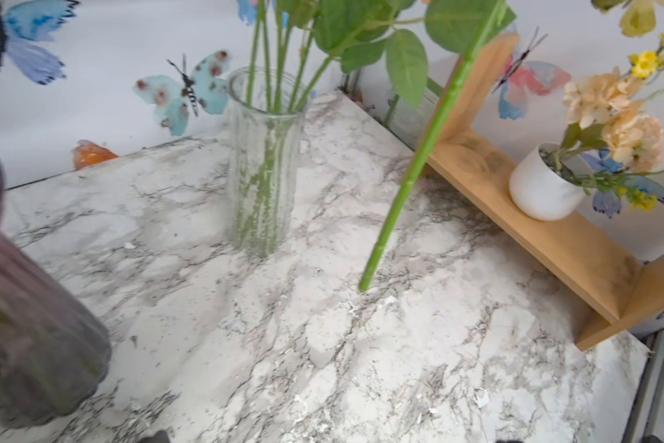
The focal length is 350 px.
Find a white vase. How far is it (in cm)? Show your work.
Position in the image: (548, 197)
Edges: (525, 157), (562, 217)
Apparent size = sqrt((562 - 525)^2 + (217 - 157)^2) = 70 px
True size: about 9.7 cm
Depth = focal length * true size / apparent size = 350 * 9.7 / 70 = 48.5 cm
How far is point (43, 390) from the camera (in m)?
0.266
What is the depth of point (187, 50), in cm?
48.7
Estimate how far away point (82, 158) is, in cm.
47.5
